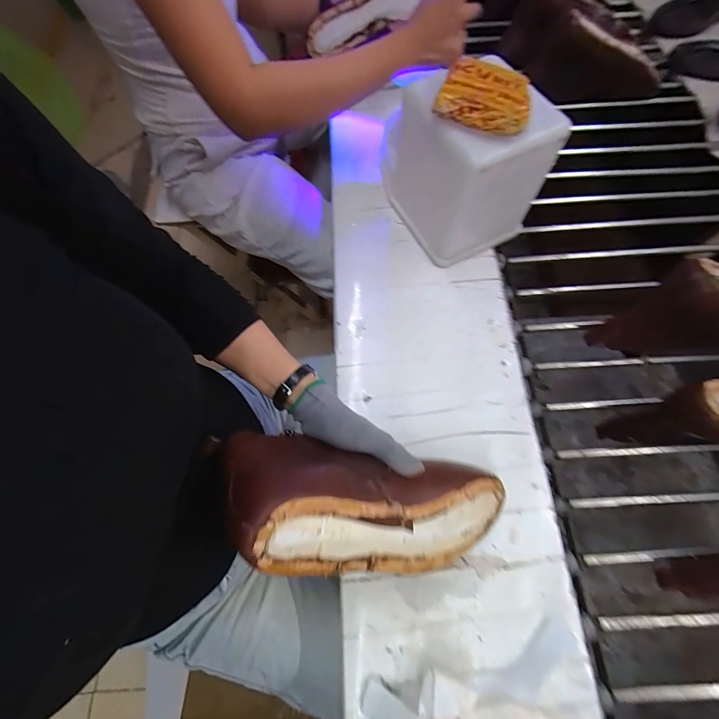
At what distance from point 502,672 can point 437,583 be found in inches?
3.45

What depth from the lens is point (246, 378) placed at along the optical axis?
1.178ft

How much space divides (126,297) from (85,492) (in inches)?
13.18

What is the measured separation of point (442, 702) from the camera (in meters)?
0.296

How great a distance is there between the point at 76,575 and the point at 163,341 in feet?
1.263

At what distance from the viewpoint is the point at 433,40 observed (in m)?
0.503

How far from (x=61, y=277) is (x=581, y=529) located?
914mm

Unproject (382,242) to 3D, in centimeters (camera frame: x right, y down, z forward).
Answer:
(3.4, -17.5, 50.5)

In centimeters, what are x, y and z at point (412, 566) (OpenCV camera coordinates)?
(4.4, 17.1, 28.3)

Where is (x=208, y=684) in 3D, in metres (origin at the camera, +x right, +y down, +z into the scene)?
(-0.312, 0.672, 0.707)

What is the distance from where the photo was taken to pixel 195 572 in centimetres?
58.2

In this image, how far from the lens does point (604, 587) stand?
529 millimetres

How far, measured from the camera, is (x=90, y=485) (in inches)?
22.82

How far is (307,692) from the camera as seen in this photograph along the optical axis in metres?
0.366

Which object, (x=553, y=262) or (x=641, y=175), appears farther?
(x=641, y=175)

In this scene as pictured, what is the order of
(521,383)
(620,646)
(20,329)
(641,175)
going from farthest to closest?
(641,175) > (20,329) > (620,646) > (521,383)

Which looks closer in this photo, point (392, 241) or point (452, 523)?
point (452, 523)

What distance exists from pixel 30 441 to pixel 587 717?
31.60 inches

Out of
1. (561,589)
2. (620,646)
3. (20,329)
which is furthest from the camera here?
(20,329)

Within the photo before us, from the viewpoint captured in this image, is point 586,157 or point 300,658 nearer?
point 300,658

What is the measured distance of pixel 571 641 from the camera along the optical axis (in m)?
0.329

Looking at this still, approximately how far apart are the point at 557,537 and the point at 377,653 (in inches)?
8.52

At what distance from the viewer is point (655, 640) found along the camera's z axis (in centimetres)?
49.7
